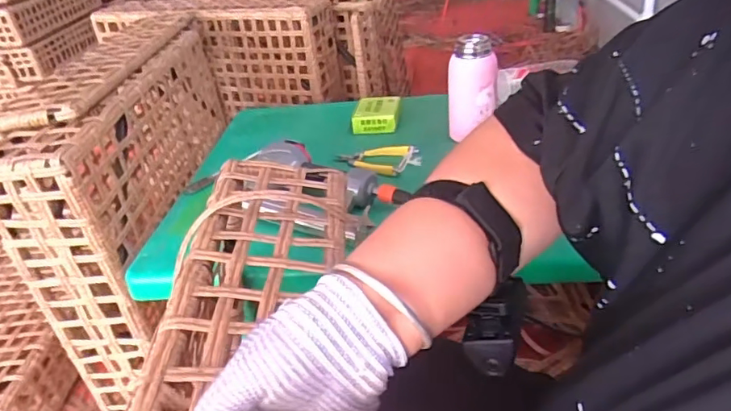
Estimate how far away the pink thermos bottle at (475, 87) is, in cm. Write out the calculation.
Endpoints: (463, 35), (463, 139)
Actual size ≈ 17.7 cm
Size in pixels = 139 - 35 = 104 px
Focal length ≈ 540 px
Depth = focal length × actual size / size in pixels = 540 × 17.7 / 104 = 91.9 cm
